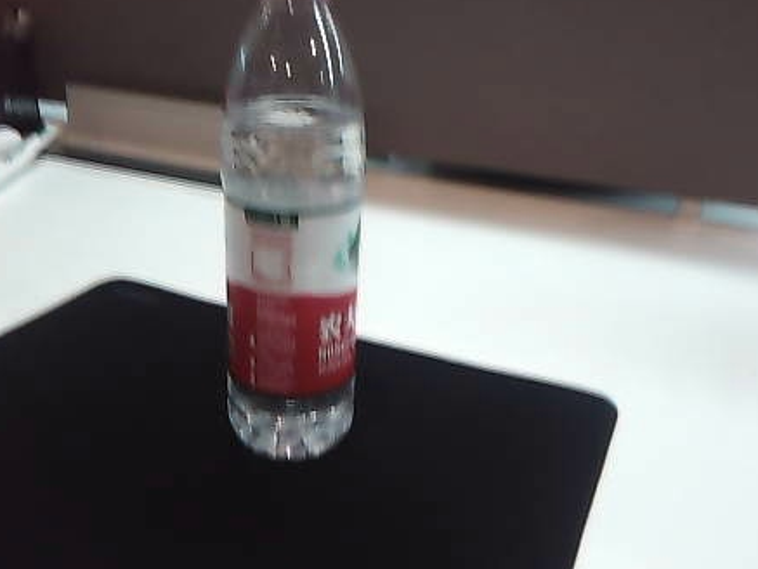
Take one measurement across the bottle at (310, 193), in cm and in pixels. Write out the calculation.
Real size: about 5.9 cm
Opposite edges: (226, 193), (361, 193)
Size in the image = 361 - 226 = 135 px
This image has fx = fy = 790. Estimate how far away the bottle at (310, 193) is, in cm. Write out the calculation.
Depth = focal length * real size / size in the image = 790 * 5.9 / 135 = 34.5 cm
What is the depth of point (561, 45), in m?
0.70
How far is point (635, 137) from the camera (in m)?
0.71
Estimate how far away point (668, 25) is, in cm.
65.6
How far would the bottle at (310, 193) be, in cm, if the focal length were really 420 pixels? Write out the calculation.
Depth = focal length * real size / size in the image = 420 * 5.9 / 135 = 18.4 cm
